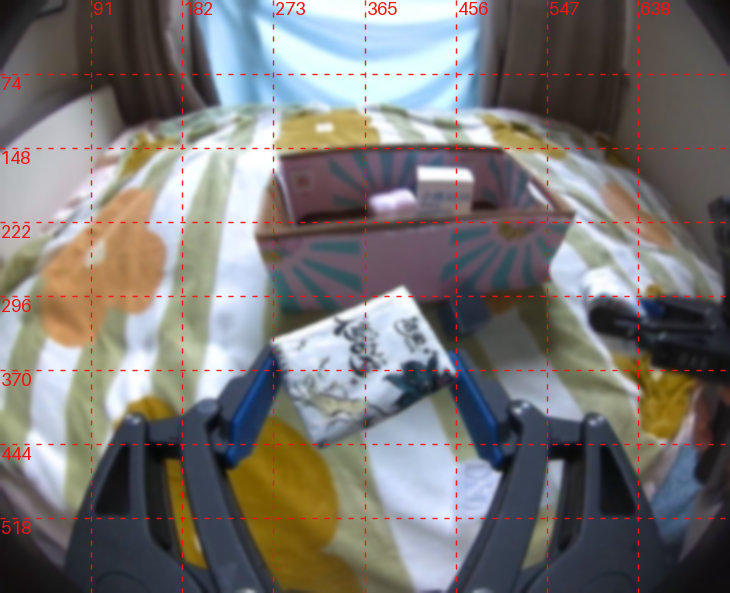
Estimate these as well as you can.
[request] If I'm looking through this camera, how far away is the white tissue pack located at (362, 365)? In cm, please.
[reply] 9.9
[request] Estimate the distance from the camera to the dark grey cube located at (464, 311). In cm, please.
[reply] 25.6
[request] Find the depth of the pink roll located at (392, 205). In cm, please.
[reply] 31.2
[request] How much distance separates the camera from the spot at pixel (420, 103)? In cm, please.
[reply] 99.6
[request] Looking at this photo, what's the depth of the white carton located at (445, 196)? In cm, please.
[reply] 30.8
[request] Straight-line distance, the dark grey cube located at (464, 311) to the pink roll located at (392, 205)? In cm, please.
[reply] 14.4
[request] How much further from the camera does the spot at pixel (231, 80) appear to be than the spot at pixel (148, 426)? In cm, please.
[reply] 73.9
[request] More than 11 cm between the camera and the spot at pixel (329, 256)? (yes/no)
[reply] yes
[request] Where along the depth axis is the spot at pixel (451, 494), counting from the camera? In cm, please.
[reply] 16.4
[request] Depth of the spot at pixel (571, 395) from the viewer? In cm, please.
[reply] 21.1
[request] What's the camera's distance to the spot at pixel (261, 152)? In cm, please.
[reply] 51.9
